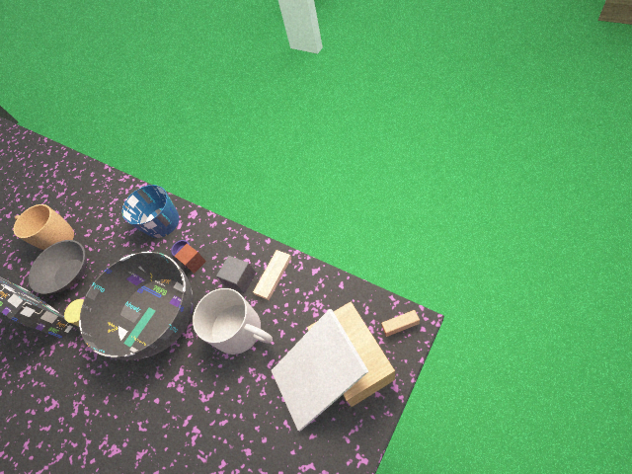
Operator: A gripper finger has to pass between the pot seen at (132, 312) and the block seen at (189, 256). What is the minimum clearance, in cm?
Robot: 1
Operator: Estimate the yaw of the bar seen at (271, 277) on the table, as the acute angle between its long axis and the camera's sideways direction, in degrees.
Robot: 65
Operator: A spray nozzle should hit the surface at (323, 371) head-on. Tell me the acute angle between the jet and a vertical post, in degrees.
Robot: 39
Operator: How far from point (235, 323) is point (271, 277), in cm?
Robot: 9
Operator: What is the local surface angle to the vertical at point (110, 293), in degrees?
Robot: 16
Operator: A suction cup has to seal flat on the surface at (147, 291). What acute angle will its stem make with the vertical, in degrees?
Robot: 0
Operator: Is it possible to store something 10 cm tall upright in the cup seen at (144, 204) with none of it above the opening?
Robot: no
